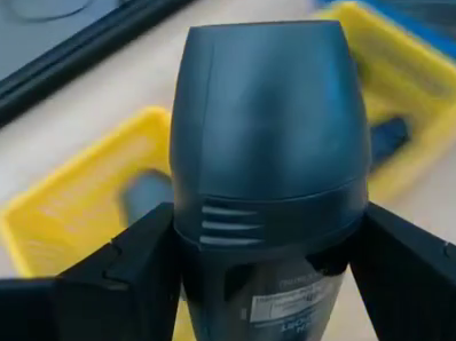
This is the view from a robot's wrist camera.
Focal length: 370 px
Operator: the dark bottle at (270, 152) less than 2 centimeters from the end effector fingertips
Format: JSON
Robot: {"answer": false}
